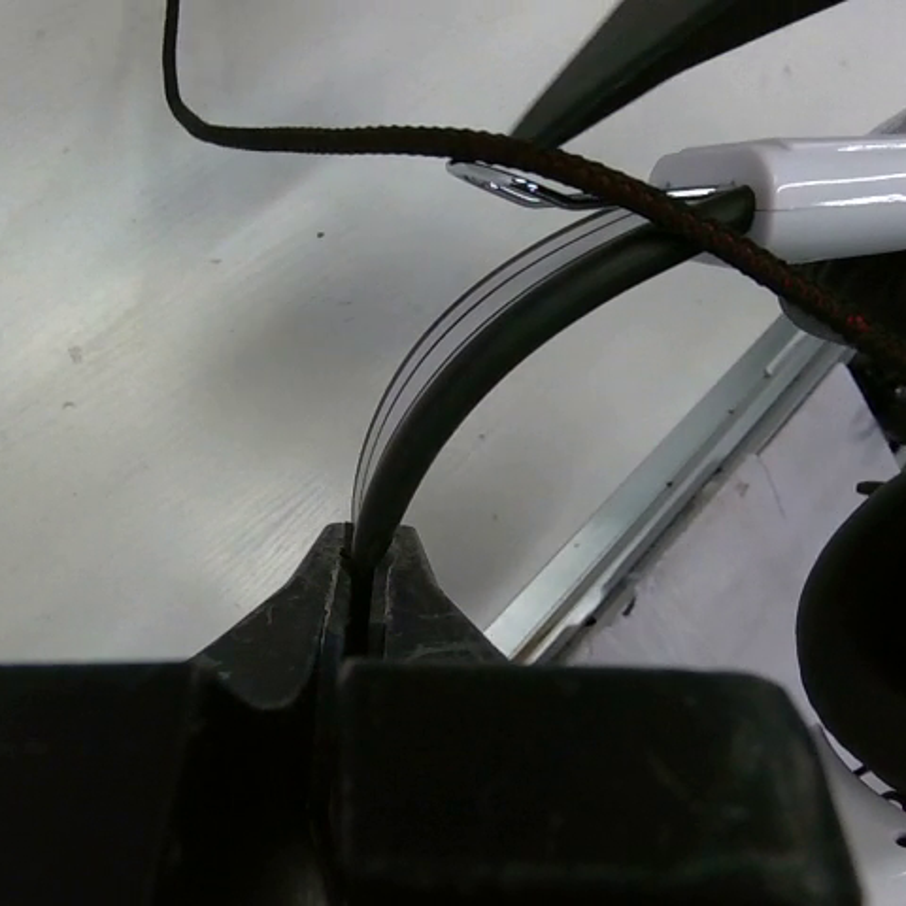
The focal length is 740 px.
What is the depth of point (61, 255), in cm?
28.3
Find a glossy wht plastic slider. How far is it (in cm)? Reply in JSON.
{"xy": [874, 193], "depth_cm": 10.3}
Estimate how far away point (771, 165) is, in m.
0.103
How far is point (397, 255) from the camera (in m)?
0.338
